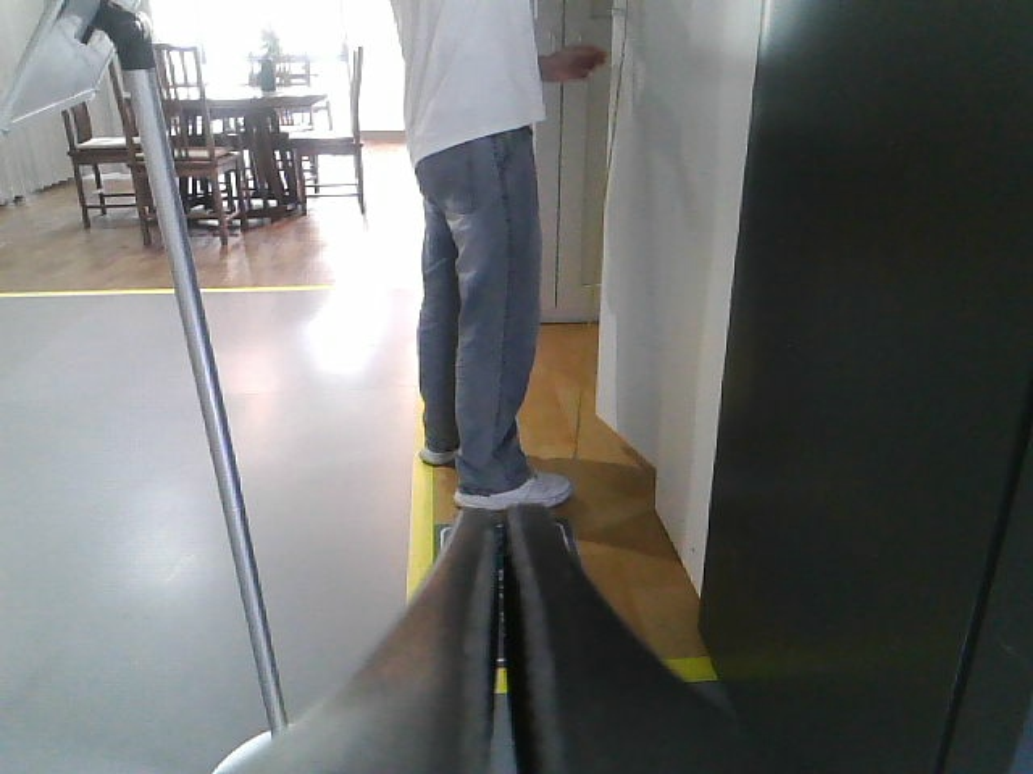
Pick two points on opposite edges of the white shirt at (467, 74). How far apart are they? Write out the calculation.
Physical span ≈ 25.1 cm
Edges: (406, 81), (537, 67)
Span in pixels = √((537 − 406)² + (81 − 67)²) = 132 px
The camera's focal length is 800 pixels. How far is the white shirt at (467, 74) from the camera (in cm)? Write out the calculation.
Depth = focal length × physical span ÷ span in pixels = 800 × 25.1 ÷ 132 = 152.1 cm
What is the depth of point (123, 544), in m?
1.788
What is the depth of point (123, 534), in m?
1.822
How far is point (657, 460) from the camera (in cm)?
183.0
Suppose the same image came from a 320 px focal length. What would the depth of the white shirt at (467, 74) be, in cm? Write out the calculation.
Depth = focal length × physical span ÷ span in pixels = 320 × 25.1 ÷ 132 = 60.8 cm
